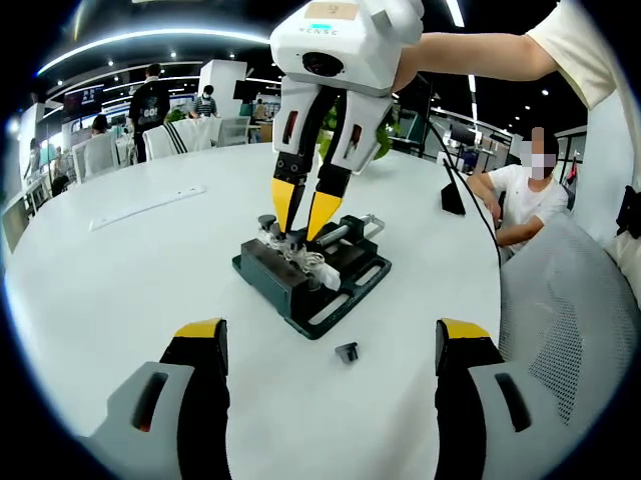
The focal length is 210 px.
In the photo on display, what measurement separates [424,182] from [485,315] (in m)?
0.699

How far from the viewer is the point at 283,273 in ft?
0.586

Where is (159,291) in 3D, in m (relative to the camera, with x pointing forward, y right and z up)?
(0.174, -0.187, -0.068)

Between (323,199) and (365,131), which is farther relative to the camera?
(323,199)

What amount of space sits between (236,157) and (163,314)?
75.7 cm

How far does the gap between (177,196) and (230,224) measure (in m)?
0.202

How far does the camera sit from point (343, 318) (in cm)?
19.5

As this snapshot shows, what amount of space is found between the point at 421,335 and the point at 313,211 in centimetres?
16.1

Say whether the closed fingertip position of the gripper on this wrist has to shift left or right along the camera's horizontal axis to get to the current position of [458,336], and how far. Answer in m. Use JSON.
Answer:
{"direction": "right", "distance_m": 0.060}

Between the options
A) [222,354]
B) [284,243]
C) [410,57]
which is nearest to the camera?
[222,354]

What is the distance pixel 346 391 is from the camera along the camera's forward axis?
0.128m

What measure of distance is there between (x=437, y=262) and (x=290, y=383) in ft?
0.894

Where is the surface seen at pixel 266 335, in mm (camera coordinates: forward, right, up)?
(165, -54, -92)

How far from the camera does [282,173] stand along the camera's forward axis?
167mm

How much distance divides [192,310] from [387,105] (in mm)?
245

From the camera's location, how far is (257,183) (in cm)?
50.5

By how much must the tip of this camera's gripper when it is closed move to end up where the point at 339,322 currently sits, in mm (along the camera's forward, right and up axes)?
(75, 7, -30)

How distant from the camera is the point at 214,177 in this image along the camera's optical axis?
1.703 ft

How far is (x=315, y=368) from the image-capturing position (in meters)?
0.144

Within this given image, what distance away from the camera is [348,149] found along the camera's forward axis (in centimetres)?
14.6

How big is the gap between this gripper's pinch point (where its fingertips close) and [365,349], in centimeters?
7.5

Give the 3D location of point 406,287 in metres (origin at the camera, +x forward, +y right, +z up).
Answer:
(0.245, 0.097, -0.070)

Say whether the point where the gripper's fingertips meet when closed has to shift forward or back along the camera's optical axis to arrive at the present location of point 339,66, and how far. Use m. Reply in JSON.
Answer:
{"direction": "back", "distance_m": 0.026}

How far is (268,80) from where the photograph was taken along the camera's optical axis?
4644mm

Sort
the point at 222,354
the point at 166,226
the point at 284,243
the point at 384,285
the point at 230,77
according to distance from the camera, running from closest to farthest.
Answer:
the point at 222,354 → the point at 284,243 → the point at 384,285 → the point at 166,226 → the point at 230,77

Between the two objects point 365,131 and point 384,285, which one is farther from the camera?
point 384,285

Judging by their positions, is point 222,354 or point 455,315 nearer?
point 222,354
